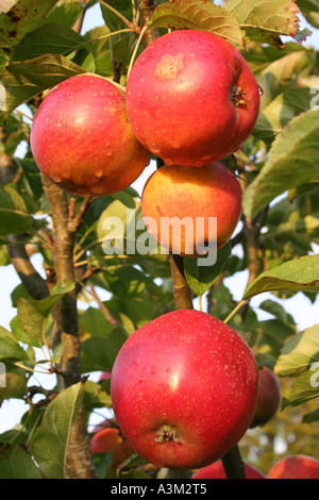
**Measured from the camera, is the ripe red apple near [183, 388] farther than the leaf near [56, 432]?**
no

**Measure the straight-line distance from the leaf near [56, 432] to the ripe red apple near [183, 388].**
approximately 0.111 m

**What depth does the camera see the spot at [233, 202] at?**
approximately 0.479 m

